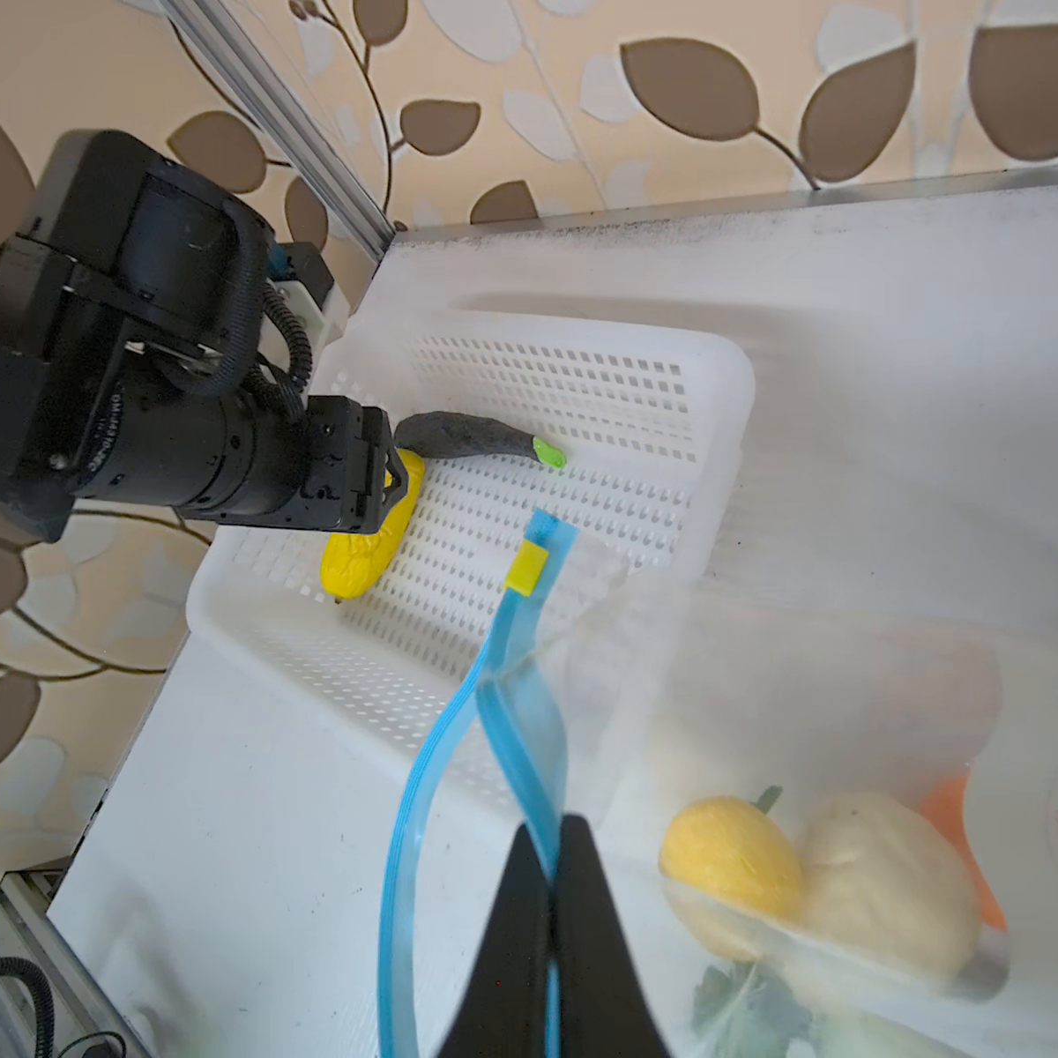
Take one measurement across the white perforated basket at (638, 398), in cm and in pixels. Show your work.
Physical span ~ 26.5 cm
Edges: (350, 739), (594, 322)
Span in the image = sqrt((594 - 350)**2 + (739 - 322)**2) = 483 px
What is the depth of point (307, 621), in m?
0.457
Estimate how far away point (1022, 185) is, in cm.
40.8
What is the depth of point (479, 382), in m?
0.468
